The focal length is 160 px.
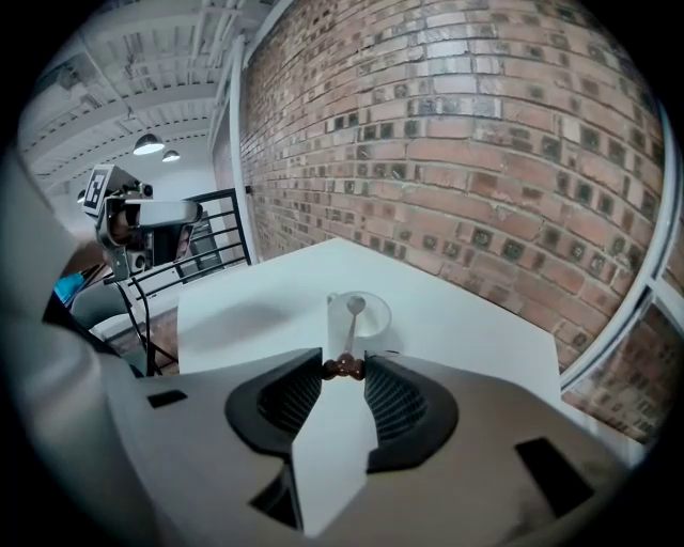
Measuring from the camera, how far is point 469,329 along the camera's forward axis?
0.910 feet

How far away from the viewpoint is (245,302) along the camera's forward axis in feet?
1.14

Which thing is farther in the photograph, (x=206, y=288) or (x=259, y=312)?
(x=206, y=288)

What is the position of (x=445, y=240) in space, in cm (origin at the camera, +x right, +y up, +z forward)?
(28.7, 8.2, 40.3)

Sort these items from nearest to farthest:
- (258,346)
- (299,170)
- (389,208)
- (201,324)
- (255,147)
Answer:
(258,346), (201,324), (389,208), (299,170), (255,147)

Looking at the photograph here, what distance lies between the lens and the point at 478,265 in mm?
352

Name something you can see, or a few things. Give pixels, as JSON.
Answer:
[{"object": "clear glass cup", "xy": [360, 317]}]

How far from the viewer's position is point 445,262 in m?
0.42

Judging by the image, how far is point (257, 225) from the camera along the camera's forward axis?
1.89 m

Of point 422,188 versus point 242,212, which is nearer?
point 422,188

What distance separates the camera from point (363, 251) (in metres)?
0.60

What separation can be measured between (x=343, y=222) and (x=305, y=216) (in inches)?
13.34

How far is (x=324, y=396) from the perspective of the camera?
18.6 cm

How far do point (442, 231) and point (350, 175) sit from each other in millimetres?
401

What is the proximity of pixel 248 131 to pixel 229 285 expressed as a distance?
6.364 feet

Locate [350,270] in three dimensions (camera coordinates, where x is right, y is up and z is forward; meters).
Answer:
(0.021, -0.002, 0.479)

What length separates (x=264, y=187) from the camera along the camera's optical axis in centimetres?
130.3

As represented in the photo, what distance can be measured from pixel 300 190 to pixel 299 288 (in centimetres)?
70.9
